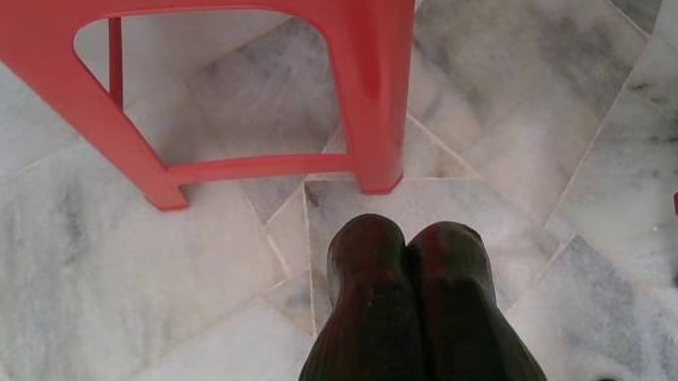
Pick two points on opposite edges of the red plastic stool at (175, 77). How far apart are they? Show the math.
Real span ≈ 27.0 cm
Opposite edges: (20, 77), (407, 77)
Span in pixels = 407 − 20 = 387 px
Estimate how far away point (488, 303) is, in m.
0.08
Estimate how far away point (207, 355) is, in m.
0.63
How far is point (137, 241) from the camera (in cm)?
64.4
